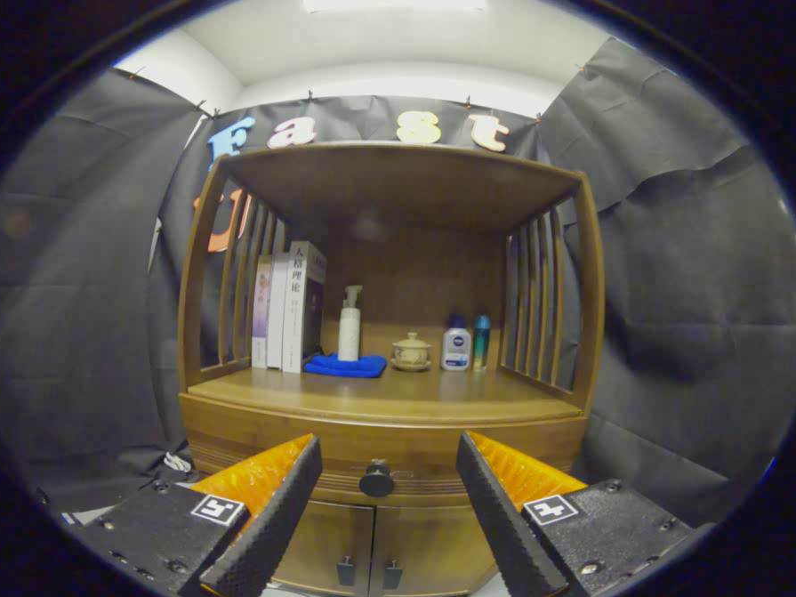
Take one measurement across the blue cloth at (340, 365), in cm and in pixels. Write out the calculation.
True span ≈ 14.9 cm
Edges: (305, 365), (384, 366)
Span in the image = sqrt((384 - 305)^2 + (366 - 365)^2) = 79 px
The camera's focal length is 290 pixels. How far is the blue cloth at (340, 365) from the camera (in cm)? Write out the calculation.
Distance = focal length * true span / span in the image = 290 * 14.9 / 79 = 54.7 cm
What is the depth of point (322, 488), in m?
0.293
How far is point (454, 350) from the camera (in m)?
0.623
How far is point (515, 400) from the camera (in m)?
0.377
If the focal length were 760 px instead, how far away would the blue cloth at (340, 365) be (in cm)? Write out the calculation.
Distance = focal length * true span / span in the image = 760 * 14.9 / 79 = 143.3 cm
